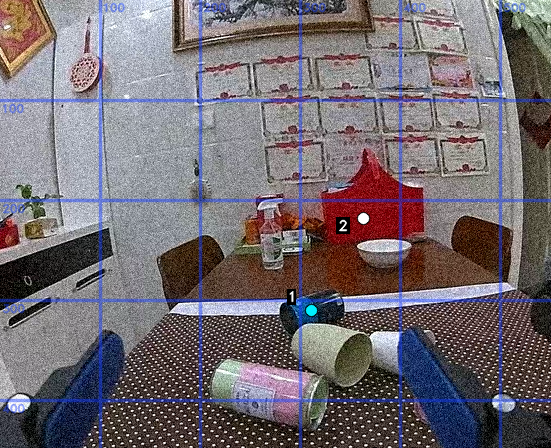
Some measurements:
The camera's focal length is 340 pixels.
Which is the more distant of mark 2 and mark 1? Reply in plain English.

Farther: mark 2

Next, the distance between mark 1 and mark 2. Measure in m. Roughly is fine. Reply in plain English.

Somewhere around 0.8 meters.

